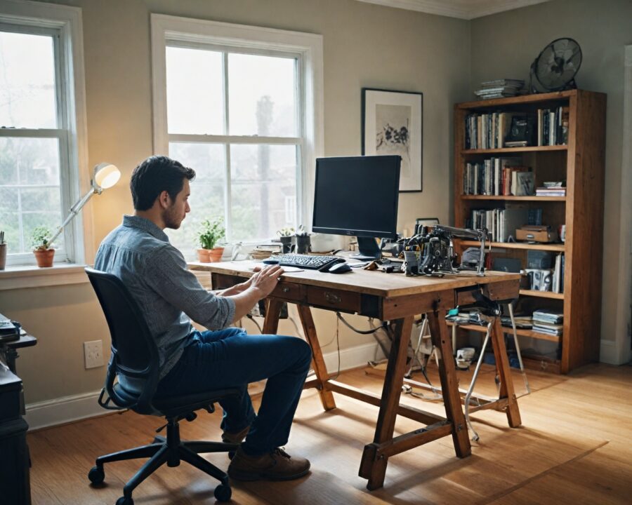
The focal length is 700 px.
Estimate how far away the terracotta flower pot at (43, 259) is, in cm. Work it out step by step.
Edge pixels: (33, 252), (54, 252)
Actual size ≈ 11.0 cm
Size in the image = 54 - 33 = 21 px
Distance = focal length × actual size / size in the image = 700 × 11.0 / 21 = 366.7 cm
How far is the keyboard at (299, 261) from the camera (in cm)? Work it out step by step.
Edge pixels: (267, 258), (344, 261)
Actual size ≈ 36.8 cm
Size in the image = √((344 - 267)² + (261 - 258)²) = 77 px
Distance = focal length × actual size / size in the image = 700 × 36.8 / 77 = 334.5 cm
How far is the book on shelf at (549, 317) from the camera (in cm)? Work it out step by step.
Edge pixels: (532, 314), (563, 319)
Actual size ≈ 21.1 cm
Size in the image = √((563 - 532)² + (319 - 314)²) = 31 px
Distance = focal length × actual size / size in the image = 700 × 21.1 / 31 = 476.5 cm
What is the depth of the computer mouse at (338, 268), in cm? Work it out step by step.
Edge pixels: (328, 271), (351, 267)
Actual size ≈ 10.4 cm
Size in the image = √((351 - 328)² + (271 - 267)²) = 23 px
Distance = focal length × actual size / size in the image = 700 × 10.4 / 23 = 316.5 cm
